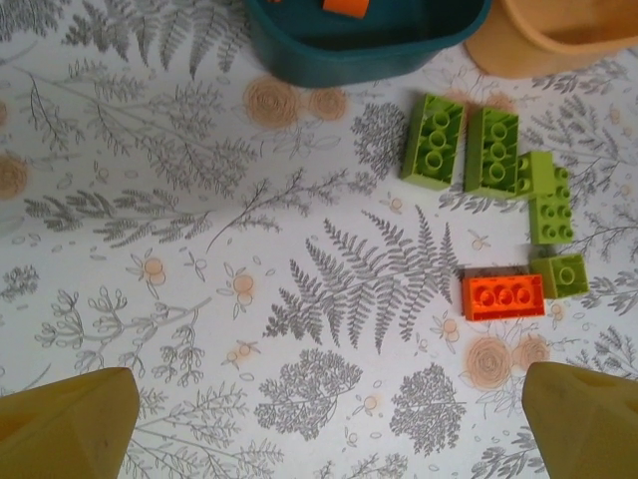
If a level laser beam moves downward across the image from its top, which of the loose orange brick @ 502,295 or the green bricks does it cross first?
[A] the green bricks
[B] the loose orange brick
=> A
If someone slid the green bricks farther out on the gripper's same side, would it move left or right as seen by the camera?
[A] right
[B] left
=> A
Suppose a hand presses on the camera-view right side of the green bricks and shoves it sideways; will the green bricks go toward the gripper or away from the gripper?
[A] toward the gripper
[B] away from the gripper
=> A
